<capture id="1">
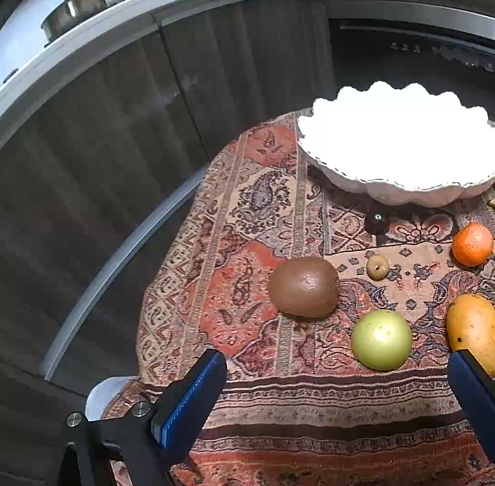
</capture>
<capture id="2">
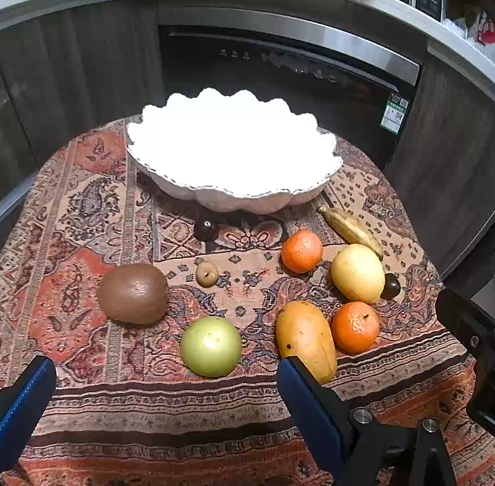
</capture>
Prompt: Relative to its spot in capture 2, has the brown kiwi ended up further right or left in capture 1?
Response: right

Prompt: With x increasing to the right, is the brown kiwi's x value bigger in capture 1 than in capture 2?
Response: yes

